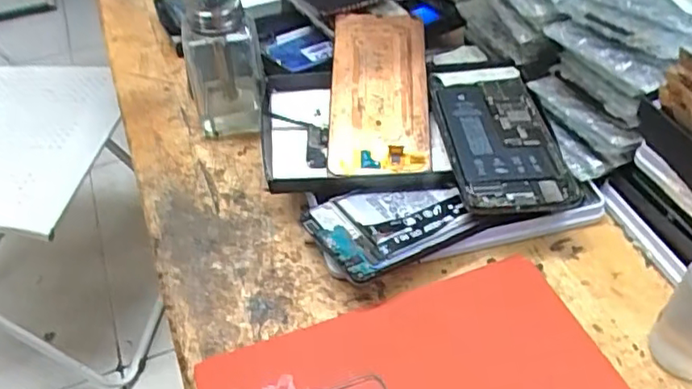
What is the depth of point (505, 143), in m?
0.396
